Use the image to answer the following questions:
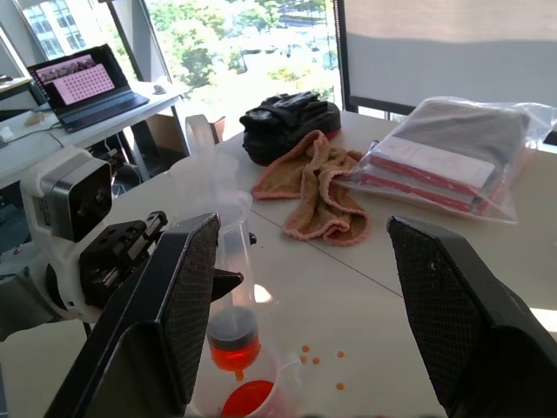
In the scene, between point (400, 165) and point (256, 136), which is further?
point (256, 136)

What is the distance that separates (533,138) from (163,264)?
2.067 ft

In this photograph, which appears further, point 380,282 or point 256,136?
point 256,136

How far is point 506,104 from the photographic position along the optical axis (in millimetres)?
584

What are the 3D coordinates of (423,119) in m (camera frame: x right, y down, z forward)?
(0.255, -0.150, 0.585)

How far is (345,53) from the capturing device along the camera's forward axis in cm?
107.8

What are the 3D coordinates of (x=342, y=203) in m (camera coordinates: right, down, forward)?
(0.104, -0.007, 0.527)

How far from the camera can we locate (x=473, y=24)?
0.764m

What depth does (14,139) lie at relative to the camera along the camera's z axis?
141.3 cm

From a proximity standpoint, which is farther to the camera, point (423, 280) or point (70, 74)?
point (70, 74)

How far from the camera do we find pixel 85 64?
1533 mm

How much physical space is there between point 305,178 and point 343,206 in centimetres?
10.0

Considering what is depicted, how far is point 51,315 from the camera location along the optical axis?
0.840 feet

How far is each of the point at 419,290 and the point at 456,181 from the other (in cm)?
42.3

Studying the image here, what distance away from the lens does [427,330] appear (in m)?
0.078

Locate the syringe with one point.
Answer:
[233,327]

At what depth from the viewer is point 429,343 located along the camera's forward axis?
78mm

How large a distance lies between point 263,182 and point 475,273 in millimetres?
569
